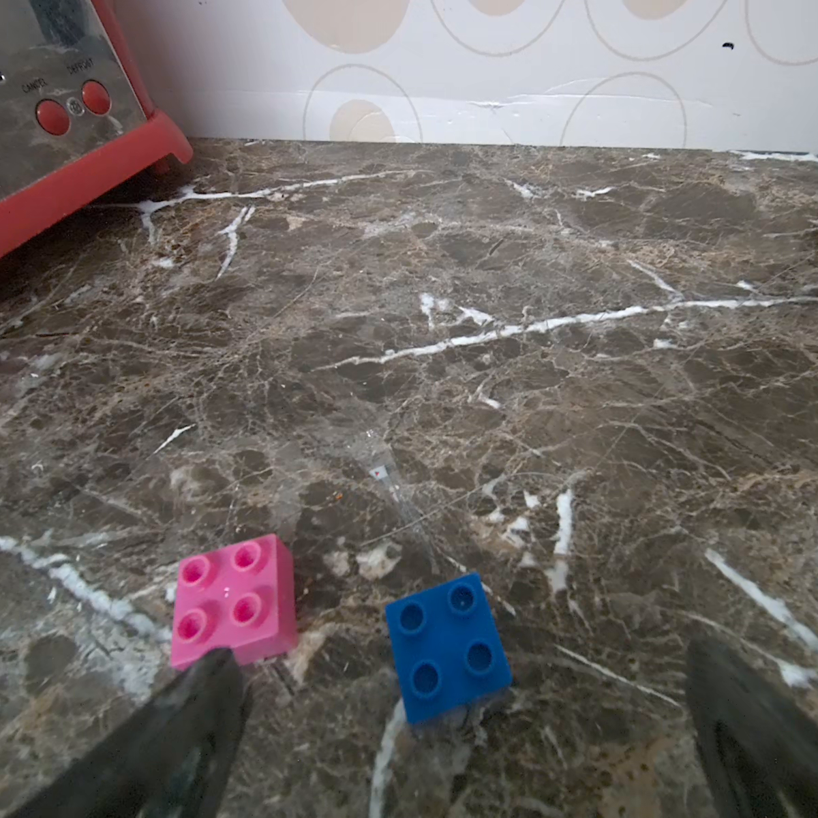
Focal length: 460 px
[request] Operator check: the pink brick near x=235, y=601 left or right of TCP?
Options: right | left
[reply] left
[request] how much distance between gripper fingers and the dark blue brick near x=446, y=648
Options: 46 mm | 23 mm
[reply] 46 mm
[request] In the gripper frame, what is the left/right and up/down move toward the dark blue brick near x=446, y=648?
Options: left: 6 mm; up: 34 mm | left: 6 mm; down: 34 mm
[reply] left: 6 mm; down: 34 mm
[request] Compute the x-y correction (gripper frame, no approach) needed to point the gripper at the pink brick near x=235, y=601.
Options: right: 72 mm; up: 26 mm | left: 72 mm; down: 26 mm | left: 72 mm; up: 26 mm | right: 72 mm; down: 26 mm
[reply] left: 72 mm; down: 26 mm
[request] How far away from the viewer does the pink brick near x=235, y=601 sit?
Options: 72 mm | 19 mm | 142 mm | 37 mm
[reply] 142 mm
